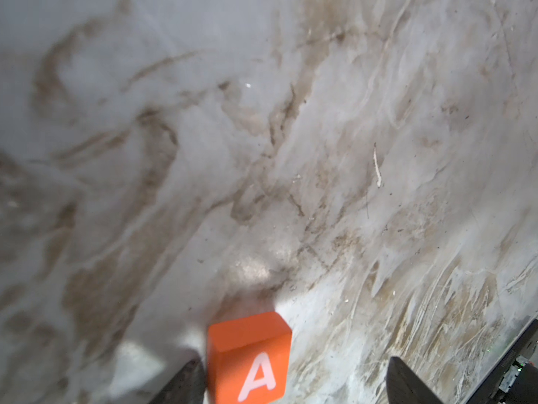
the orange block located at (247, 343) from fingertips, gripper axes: 0.6in to the left / 0.6in up / 0.0in back
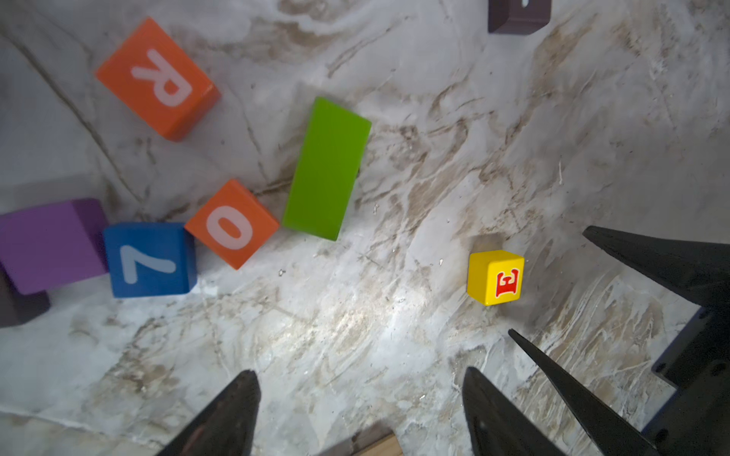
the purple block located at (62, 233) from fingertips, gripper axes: 4.7in to the left / 1.7in up / 1.2in forward
